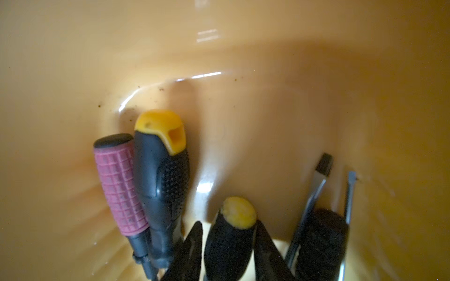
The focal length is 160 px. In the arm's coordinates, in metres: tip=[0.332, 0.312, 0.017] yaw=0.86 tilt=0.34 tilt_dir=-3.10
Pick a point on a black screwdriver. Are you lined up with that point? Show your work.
Black screwdriver: pixel (237, 211)
Going straight down, the gripper lands at: (226, 229)
Gap right in the picture: about 0.008 m
Gap up in the picture: about 0.019 m
Picture right, in the arm's axes = (cos(yaw), sin(yaw)) = (cos(0.86), sin(0.86)) = (0.652, 0.758)
Picture up, in the arm's axes = (-sin(yaw), cos(yaw)) = (-0.758, 0.652)
Move = gap right * picture right + gap up * picture up = 0.008 * (0.652, 0.758) + 0.019 * (-0.758, 0.652) = (-0.009, 0.018) m
New position = tip + move = (0.332, 0.312) + (-0.009, 0.018) = (0.323, 0.330) m
Distance to move = sqrt((-0.009)^2 + 0.018^2) = 0.02012 m
Lined up (within 0.02 m)? 0.02012 >= 0.02, so no
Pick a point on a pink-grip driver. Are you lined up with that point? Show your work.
Pink-grip driver: pixel (118, 185)
Going straight down, the gripper lands at: (226, 229)
Gap right in the picture: about -0.052 m
Gap up in the picture: about 0.031 m
Picture right, in the arm's axes = (cos(yaw), sin(yaw)) = (cos(0.86), sin(0.86)) = (0.652, 0.758)
Picture up, in the arm's axes = (-sin(yaw), cos(yaw)) = (-0.758, 0.652)
Move = gap right * picture right + gap up * picture up = -0.052 * (0.652, 0.758) + 0.031 * (-0.758, 0.652) = (-0.057, -0.019) m
New position = tip + move = (0.332, 0.312) + (-0.057, -0.019) = (0.275, 0.293) m
Distance to move = sqrt((-0.057)^2 + (-0.019)^2) = 0.060 m
Lined up (within 0.02 m)? 0.060 >= 0.02, so no
